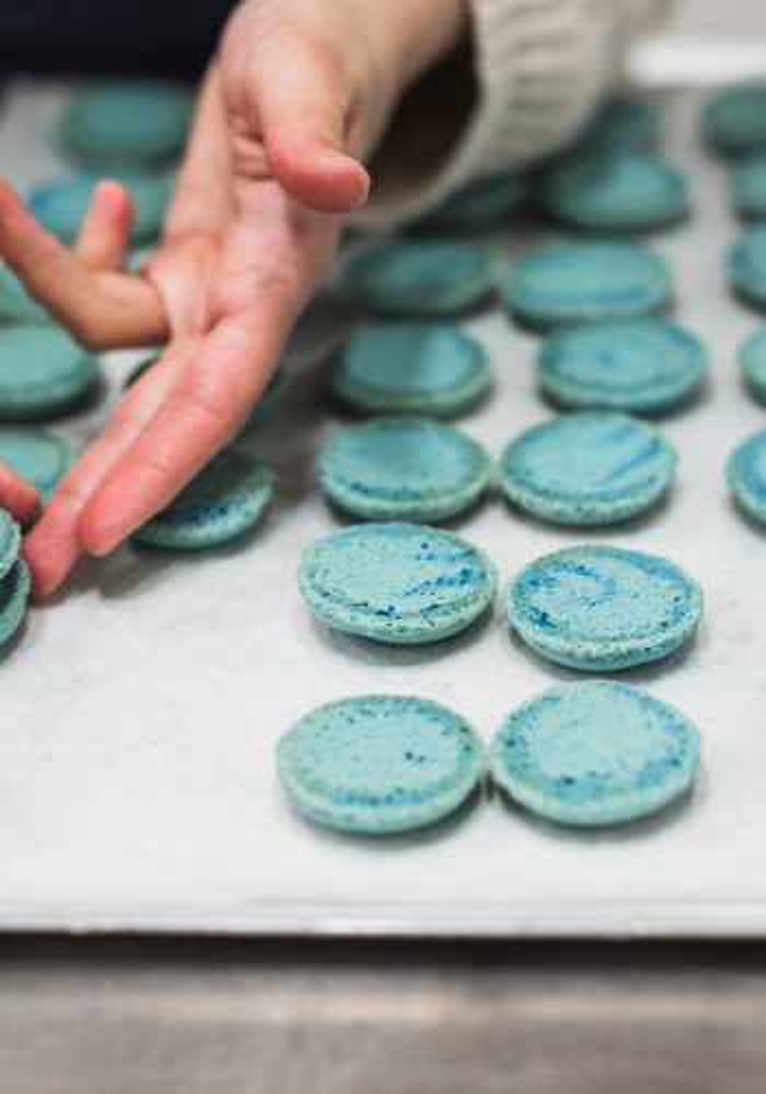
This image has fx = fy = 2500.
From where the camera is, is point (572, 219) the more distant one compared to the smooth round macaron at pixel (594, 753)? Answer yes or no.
Yes.

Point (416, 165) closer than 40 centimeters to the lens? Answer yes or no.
No.

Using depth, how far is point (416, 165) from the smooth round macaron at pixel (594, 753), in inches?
10.6 inches.

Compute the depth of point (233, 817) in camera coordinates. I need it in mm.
544 millimeters.

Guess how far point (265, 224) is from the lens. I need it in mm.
631 millimeters.

